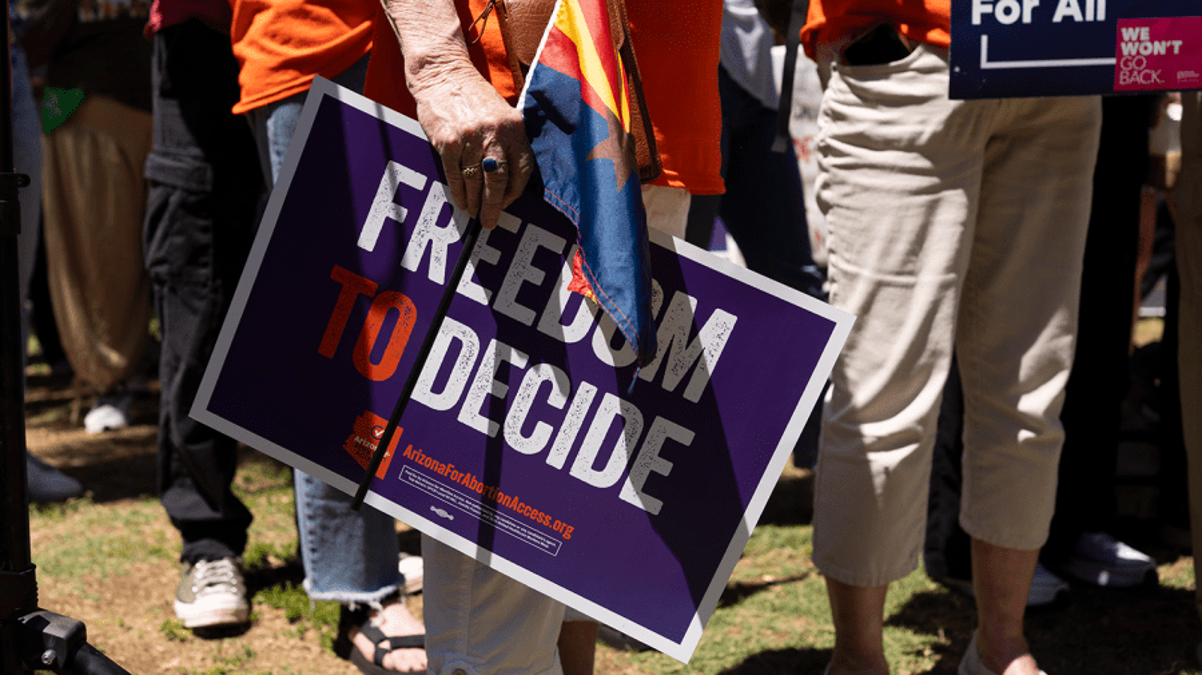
(1) If I'm looking through this camera, how far away is the khaki pant seen at (942,290)? A rough figure will do. Tell me briefly.
Solution: Looks like 2.0 m.
(2) I need to know if the spot at (450,86) is closer than 2.7 m to the camera.
Solution: yes
(3) Check: the purple protest sign seen at (513,378) nearer than 4.2 m to camera?
Solution: yes
(4) depth from camera for the dark pant seen at (196,269)
A rough figure will do. Answer in a sentence.
Solution: The depth is 2.4 m.
(5) how far away is the spot at (282,36) from the camera in this shot
A rough figure will do. Tell me briefly.
Solution: Around 2.0 m.
